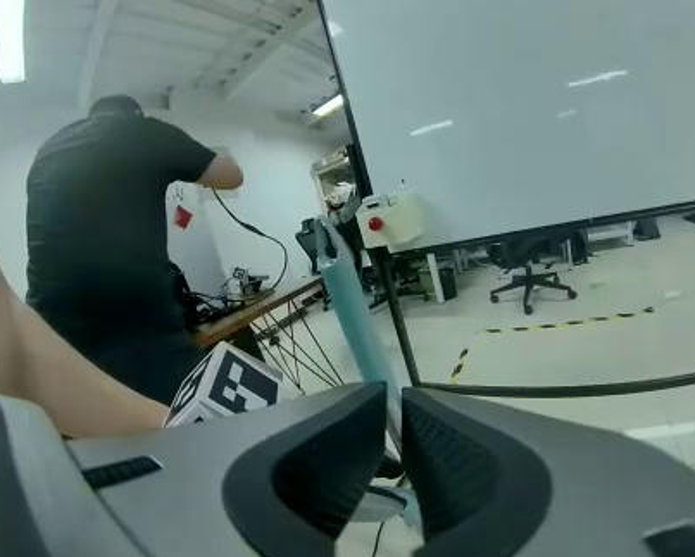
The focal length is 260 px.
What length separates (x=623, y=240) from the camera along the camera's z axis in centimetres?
186.7

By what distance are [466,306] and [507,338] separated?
0.65 metres

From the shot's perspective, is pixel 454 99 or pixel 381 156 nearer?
pixel 454 99

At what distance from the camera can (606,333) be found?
99.7 cm

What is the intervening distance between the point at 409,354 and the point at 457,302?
5.358ft

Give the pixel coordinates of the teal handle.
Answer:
(350, 321)

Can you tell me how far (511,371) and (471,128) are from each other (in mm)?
1214

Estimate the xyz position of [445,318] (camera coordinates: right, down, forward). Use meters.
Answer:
(0.777, 0.329, 1.984)

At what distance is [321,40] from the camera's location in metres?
1.99

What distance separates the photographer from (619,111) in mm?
255

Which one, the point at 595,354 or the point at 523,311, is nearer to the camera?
the point at 595,354

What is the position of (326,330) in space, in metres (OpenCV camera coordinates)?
(-0.208, 0.508, 2.583)

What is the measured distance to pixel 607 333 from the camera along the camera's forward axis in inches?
38.99

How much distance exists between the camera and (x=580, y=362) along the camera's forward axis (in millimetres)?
938

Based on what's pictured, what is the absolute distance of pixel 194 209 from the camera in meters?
1.93

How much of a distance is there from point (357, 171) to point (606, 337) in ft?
4.98

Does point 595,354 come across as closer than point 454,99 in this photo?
No

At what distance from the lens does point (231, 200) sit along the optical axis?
8.596 feet
